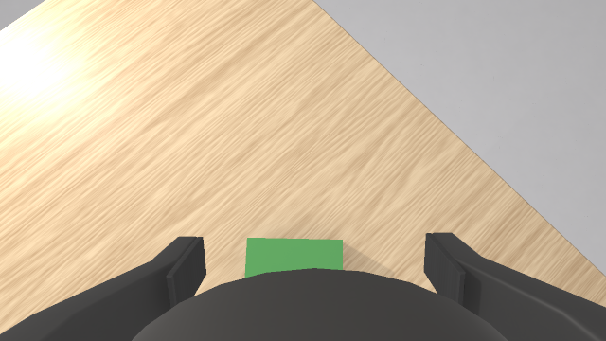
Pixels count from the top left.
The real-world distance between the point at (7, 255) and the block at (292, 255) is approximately 0.238m.
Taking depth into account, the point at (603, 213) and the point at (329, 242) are 1.370m apart.
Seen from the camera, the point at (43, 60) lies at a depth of 0.317m.
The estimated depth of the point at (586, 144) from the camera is 1.221m.
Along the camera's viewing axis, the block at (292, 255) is 0.260m out.
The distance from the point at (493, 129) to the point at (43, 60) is 1.314m.
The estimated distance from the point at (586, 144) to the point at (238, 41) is 1.416m.
